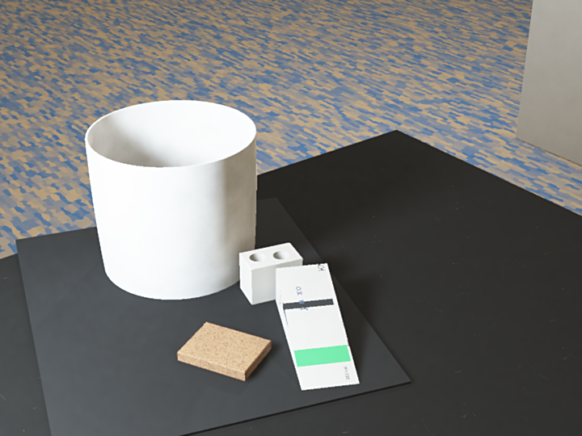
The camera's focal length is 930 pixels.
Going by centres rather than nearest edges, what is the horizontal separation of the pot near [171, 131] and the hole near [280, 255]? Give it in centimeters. 15.5 cm
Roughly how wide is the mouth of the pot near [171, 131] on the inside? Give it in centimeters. 20.4 cm
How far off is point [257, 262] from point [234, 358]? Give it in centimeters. 14.7 cm
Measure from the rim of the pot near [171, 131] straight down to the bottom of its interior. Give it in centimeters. 17.5 cm
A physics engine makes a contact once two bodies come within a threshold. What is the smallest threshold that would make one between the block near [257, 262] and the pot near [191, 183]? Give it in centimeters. 0.9 cm
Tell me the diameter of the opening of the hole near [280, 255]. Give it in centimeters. 2.0 cm
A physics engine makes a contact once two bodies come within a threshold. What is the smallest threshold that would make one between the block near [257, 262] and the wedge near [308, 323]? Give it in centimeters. 0.4 cm
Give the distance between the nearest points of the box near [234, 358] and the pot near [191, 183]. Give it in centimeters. 7.1 cm
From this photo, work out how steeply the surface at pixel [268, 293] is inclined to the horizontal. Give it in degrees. 90°
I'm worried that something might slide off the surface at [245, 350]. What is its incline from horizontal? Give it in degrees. 0°
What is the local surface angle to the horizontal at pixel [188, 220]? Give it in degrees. 89°
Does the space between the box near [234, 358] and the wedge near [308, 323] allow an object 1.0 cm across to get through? yes
